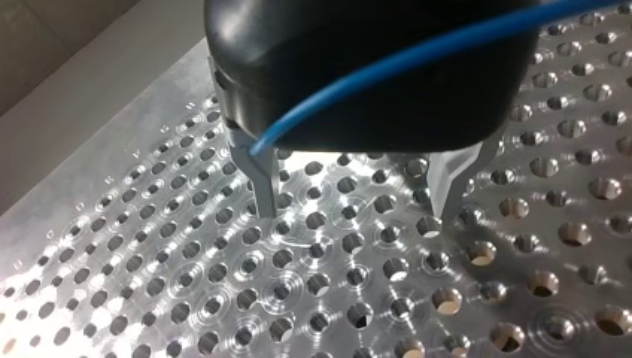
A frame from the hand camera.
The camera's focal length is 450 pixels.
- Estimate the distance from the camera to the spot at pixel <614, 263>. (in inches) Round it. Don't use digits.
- five inches
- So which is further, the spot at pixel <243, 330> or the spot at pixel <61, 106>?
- the spot at pixel <61, 106>
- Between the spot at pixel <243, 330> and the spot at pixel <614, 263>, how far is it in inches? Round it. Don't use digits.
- five inches
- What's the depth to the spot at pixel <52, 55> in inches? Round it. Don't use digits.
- eighty-two inches
